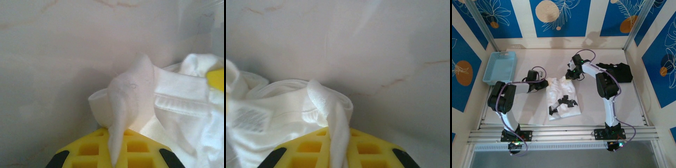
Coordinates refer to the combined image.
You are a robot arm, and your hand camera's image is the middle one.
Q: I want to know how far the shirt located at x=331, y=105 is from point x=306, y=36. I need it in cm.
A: Looks like 6.2 centimeters.
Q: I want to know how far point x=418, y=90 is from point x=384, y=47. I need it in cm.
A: Looks like 3.2 centimeters.
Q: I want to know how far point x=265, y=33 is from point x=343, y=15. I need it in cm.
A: Looks like 9.5 centimeters.
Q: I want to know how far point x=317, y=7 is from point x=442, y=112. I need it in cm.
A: Looks like 10.8 centimeters.
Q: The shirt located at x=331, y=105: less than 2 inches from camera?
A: no
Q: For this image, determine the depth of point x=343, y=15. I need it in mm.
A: Around 94 millimeters.
